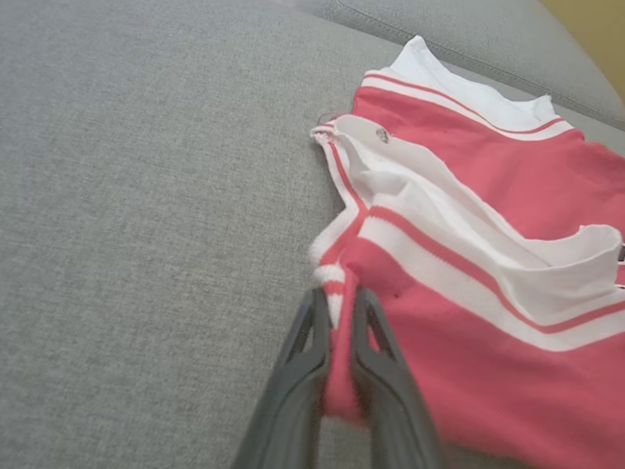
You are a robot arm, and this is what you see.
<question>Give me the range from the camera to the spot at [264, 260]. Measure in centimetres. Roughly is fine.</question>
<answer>16</answer>
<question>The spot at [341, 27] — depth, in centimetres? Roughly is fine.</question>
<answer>35</answer>
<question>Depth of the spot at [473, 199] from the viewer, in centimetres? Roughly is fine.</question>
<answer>18</answer>
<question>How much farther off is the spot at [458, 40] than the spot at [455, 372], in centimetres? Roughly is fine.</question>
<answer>45</answer>
